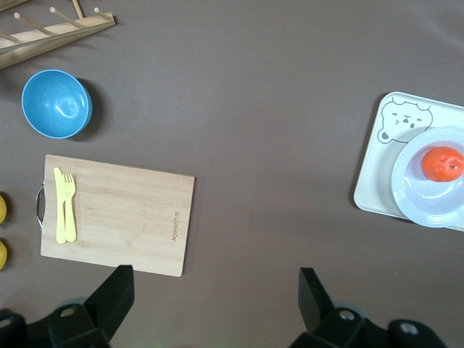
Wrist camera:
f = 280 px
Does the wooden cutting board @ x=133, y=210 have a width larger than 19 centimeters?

yes

